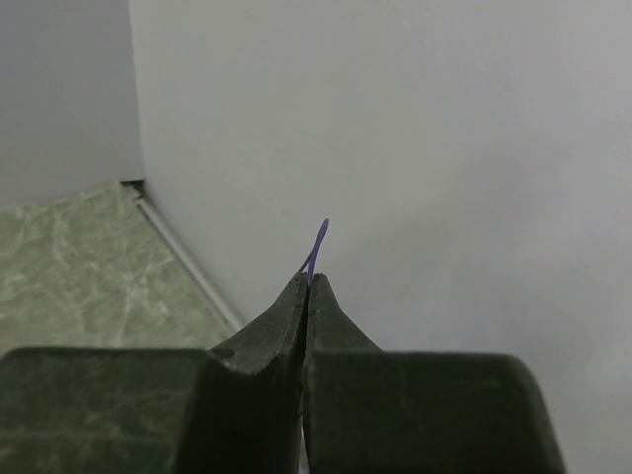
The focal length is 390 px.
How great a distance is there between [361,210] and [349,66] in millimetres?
128

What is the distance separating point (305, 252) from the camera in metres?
0.461

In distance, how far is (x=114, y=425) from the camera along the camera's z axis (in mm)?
30

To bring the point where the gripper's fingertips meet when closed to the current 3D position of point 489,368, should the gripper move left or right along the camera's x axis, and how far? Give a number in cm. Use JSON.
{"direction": "right", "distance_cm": 1.9}

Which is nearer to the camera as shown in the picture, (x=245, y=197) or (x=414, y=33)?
(x=414, y=33)

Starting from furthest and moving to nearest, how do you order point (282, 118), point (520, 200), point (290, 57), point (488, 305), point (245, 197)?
point (245, 197)
point (282, 118)
point (290, 57)
point (488, 305)
point (520, 200)

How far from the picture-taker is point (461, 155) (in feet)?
0.925

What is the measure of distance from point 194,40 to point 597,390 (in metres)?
0.527

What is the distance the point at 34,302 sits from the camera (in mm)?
552

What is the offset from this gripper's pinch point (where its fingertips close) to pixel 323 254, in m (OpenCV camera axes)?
(0.005, 0.003, 0.290)

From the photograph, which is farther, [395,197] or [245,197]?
[245,197]

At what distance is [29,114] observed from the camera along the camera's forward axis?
0.559 m

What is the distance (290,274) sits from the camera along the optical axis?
502 mm

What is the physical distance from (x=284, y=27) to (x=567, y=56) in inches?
9.28

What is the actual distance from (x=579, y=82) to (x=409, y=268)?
19.3 cm

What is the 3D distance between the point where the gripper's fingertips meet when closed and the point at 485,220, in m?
0.190

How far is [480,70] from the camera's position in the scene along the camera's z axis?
0.251 m

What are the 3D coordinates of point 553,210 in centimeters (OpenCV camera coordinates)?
(15.1, -1.6, 25.3)

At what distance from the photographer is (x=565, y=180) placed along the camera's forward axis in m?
0.241

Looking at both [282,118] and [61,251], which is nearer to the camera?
[282,118]

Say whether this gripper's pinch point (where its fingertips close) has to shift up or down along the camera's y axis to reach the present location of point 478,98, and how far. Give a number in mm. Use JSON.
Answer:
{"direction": "up", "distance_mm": 110}

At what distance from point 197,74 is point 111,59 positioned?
0.195 meters

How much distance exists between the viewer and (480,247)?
0.982 ft

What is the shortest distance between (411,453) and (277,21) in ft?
1.284

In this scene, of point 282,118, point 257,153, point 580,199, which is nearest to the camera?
point 580,199

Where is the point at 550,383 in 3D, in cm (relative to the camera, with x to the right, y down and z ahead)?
(17.8, 11.7, 30.1)

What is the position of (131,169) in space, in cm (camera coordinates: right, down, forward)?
(-36.8, -12.6, 74.0)
